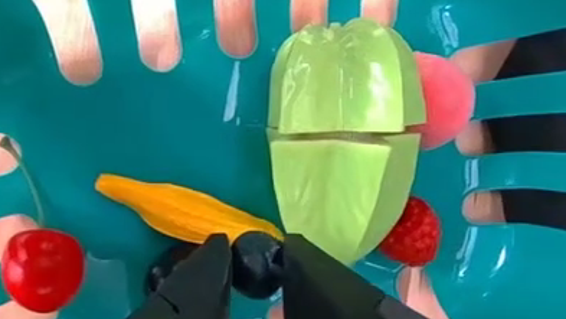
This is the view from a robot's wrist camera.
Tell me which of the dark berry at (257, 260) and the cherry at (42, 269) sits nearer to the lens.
The dark berry
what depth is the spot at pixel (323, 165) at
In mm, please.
135 millimetres
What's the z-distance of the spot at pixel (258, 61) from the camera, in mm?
162 millimetres
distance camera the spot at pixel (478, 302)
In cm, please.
18.3 centimetres
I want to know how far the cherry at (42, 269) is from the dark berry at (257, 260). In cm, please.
7.1 centimetres
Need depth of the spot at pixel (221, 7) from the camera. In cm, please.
15.5 centimetres
